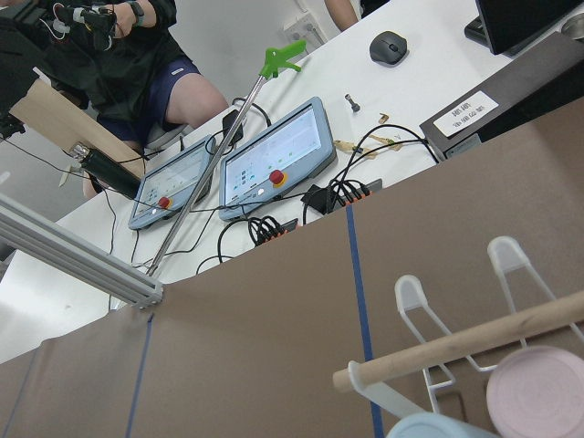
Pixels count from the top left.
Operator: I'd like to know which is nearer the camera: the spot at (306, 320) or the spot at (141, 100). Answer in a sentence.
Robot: In the comparison between the spot at (306, 320) and the spot at (141, 100), the closer to the camera is the spot at (306, 320).
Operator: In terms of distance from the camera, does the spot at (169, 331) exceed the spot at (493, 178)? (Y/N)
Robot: Y
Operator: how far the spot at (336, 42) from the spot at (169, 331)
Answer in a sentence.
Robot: A straight line from the spot at (336, 42) to the spot at (169, 331) would be 32.6 in long.
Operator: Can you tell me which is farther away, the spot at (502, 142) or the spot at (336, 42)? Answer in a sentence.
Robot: Ranking the spot at (502, 142) and the spot at (336, 42) by depth, the farther comes out as the spot at (336, 42).
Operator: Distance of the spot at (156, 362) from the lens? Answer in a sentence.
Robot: The camera sees the spot at (156, 362) at a depth of 26.2 in.
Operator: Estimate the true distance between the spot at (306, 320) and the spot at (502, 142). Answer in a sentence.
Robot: The vector from the spot at (306, 320) to the spot at (502, 142) has a length of 12.7 in.
